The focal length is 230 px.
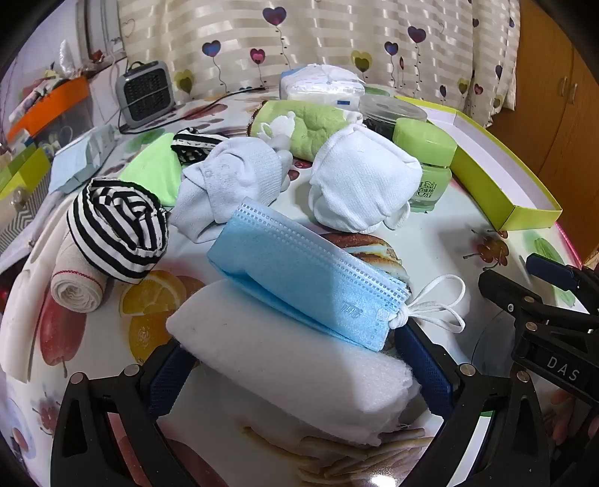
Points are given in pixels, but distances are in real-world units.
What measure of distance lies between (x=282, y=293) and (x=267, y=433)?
2.65 inches

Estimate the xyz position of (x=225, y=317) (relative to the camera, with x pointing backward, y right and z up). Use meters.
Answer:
(-0.085, -0.028, -0.024)

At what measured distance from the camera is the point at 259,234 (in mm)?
89

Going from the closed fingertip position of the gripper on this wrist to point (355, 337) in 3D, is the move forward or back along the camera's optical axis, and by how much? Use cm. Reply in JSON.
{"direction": "back", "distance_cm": 4.3}

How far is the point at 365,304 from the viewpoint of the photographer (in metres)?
0.089

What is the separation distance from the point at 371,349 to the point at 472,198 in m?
0.200

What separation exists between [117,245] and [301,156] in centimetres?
16.7

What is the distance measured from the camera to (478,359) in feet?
0.312

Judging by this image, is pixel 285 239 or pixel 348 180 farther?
pixel 348 180

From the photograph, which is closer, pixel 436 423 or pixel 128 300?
pixel 436 423

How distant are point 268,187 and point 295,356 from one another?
0.343 feet

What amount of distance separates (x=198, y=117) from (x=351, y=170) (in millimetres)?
342

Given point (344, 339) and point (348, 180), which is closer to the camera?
point (344, 339)

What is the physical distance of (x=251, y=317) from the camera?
0.085 m

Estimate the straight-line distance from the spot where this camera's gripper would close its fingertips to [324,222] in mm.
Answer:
59

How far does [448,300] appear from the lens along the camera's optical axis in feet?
0.395

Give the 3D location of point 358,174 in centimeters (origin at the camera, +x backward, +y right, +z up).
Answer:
(-11.3, 3.1, 4.2)

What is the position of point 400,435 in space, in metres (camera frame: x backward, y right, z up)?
(-0.075, 0.047, -0.084)

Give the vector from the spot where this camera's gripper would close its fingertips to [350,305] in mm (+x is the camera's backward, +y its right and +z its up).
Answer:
(42, 21, 15)

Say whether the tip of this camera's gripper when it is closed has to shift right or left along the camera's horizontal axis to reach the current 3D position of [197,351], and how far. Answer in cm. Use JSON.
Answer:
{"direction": "left", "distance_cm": 3.8}

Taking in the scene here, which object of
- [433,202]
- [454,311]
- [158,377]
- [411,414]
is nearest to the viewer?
[158,377]

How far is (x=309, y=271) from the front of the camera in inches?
3.50

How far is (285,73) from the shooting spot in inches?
10.53

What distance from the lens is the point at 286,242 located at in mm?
89

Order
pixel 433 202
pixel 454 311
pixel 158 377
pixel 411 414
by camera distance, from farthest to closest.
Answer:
pixel 433 202 → pixel 454 311 → pixel 411 414 → pixel 158 377

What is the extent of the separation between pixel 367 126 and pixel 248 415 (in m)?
0.226

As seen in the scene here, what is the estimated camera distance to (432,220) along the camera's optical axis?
0.161 meters
